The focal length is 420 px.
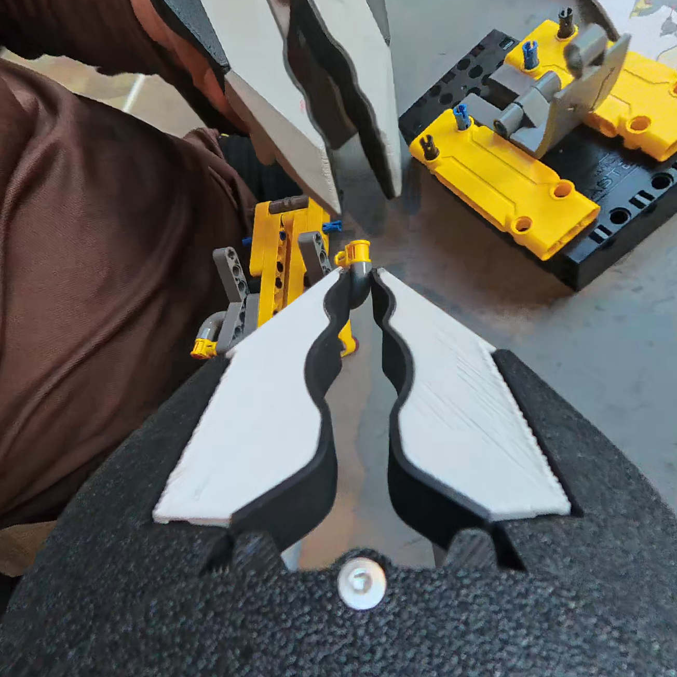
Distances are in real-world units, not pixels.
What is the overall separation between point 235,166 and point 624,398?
14.84 inches

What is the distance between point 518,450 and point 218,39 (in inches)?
6.58

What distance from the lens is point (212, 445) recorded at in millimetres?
77

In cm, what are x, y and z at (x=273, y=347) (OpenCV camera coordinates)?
(-1.5, 0.2, 10.0)

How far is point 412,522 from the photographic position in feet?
0.25

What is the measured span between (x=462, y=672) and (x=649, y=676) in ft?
0.07

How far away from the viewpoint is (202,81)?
7.95 inches

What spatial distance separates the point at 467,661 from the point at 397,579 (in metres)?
0.01

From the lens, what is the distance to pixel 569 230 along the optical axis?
128 mm

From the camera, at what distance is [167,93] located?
1638 mm

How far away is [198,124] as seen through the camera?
1469mm

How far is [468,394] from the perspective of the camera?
0.276ft

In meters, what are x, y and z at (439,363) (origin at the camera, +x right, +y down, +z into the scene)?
(0.023, 0.005, 0.093)

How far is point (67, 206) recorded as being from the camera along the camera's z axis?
255 mm

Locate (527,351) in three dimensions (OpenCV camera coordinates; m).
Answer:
(0.071, 0.005, 0.151)

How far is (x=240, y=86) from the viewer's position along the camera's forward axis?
15.0cm
